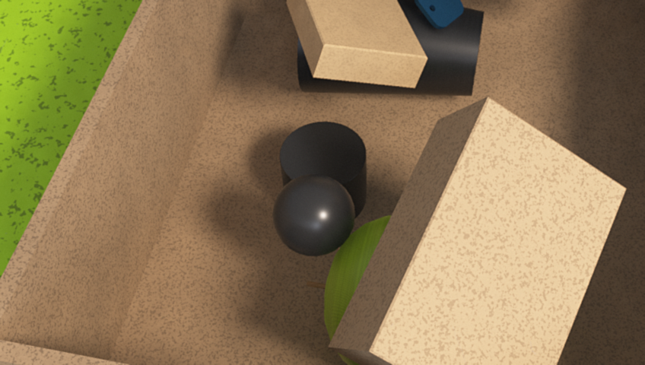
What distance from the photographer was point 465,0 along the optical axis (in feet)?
1.991

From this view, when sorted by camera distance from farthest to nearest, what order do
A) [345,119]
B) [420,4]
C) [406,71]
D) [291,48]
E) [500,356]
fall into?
[291,48]
[345,119]
[420,4]
[406,71]
[500,356]

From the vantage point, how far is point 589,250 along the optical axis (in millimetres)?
352

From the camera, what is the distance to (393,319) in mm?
318

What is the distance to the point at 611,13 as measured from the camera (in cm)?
59.2

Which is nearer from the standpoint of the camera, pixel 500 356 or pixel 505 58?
pixel 500 356

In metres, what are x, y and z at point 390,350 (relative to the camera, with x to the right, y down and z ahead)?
(0.025, 0.062, 0.316)

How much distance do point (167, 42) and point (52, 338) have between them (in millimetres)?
172

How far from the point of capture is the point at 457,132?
356 millimetres

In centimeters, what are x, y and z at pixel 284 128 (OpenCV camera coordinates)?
(-2.4, -3.4, 54.2)

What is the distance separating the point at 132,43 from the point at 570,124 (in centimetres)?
27.4

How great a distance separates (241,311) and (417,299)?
0.538 ft

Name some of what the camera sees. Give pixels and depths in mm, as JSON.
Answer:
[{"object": "box", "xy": [482, 249], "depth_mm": 335}]

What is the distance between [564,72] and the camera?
0.560 m

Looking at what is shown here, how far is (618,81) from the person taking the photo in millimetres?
553

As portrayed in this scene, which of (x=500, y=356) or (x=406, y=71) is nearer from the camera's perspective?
(x=500, y=356)

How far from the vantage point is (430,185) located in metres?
0.351

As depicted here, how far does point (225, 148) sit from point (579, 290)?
0.257m
